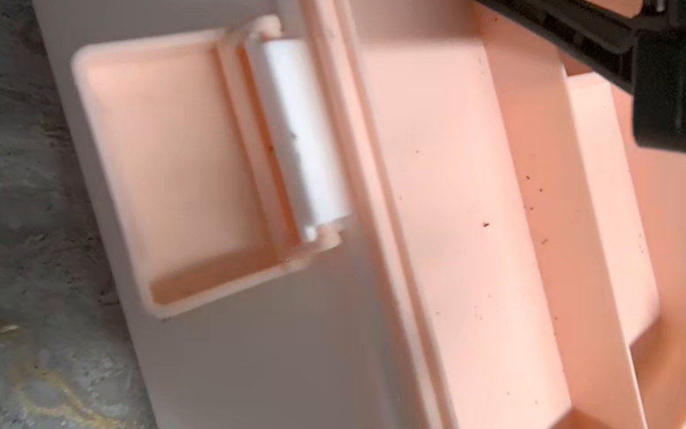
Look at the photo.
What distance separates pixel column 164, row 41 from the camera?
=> It's about 115 millimeters away.
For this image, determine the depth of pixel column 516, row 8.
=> I'd estimate 158 millimeters.
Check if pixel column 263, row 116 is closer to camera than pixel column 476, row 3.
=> Yes.
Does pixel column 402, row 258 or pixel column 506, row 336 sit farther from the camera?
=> Pixel column 506, row 336 lies farther out.
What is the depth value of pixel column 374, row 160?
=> It's 113 millimeters away.
